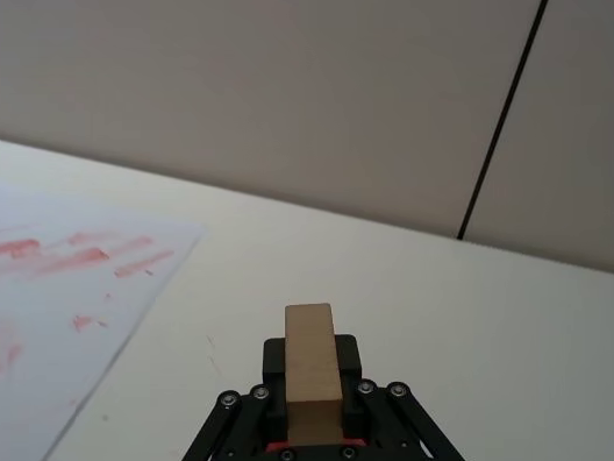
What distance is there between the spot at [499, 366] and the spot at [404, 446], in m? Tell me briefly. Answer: Around 0.169 m, point to point.
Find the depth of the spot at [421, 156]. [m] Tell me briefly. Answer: Estimated at 0.342 m.
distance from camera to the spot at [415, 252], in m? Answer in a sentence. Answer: The camera is 0.341 m from the spot at [415, 252].
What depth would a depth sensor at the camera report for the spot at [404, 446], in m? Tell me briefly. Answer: Looks like 0.124 m.
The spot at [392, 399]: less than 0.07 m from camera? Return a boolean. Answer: False
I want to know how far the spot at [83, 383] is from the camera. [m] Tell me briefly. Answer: 0.230 m, roughly.
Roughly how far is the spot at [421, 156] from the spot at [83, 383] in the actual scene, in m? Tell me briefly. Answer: Best guess: 0.265 m.
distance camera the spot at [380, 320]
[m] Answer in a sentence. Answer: The camera is 0.288 m from the spot at [380, 320].
